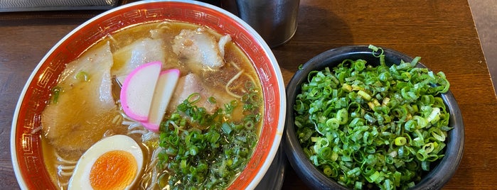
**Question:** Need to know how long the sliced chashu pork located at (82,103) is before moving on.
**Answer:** About 85 millimetres.

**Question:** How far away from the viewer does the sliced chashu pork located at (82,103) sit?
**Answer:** About 372 millimetres.

